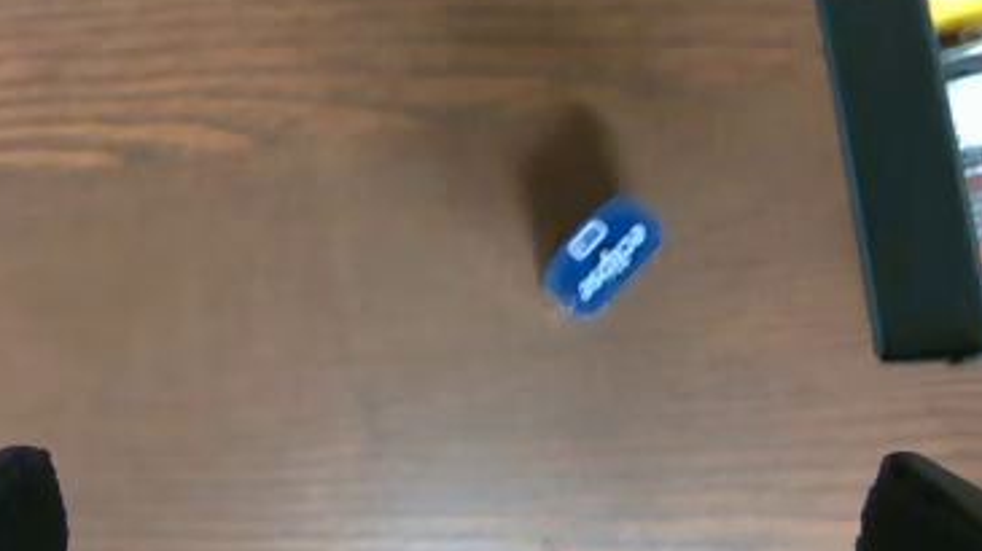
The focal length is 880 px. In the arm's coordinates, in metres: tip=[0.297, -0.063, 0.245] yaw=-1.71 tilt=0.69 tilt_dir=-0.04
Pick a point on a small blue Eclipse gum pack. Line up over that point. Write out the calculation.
Small blue Eclipse gum pack: pixel (617, 240)
Going straight down, the gripper lands at: (499, 425)
Error right in the picture ≈ 0.038 m
Error up in the picture ≈ 0.058 m
Picture right, in the arm's axes = (cos(yaw), sin(yaw)) = (cos(-1.71), sin(-1.71)) = (-0.139, -0.990)
Picture up, in the arm's axes = (-sin(yaw), cos(yaw)) = (0.990, -0.139)
Move = error right × picture right + error up × picture up = 0.038 × (-0.139, -0.990) + 0.058 × (0.990, -0.139) = (0.052, -0.046) m
New position = tip + move = (0.297, -0.063) + (0.052, -0.046) = (0.349, -0.109) m
Distance to move = √(0.052² + (-0.046)²) = 0.069 m
Already lined up (within 0.02 m)? 0.069 ≥ 0.02, so no
